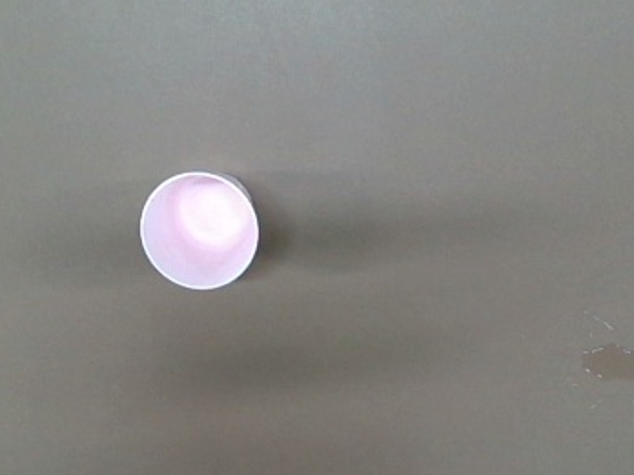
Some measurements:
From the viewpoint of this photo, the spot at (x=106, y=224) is 54 centimeters away.
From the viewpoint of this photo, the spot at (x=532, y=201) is 54 centimeters away.
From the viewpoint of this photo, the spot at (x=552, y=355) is 57 centimeters away.
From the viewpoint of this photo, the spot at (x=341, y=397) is 58 centimeters away.
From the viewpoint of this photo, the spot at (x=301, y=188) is 54 centimeters away.
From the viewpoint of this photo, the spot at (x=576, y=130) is 53 centimeters away.
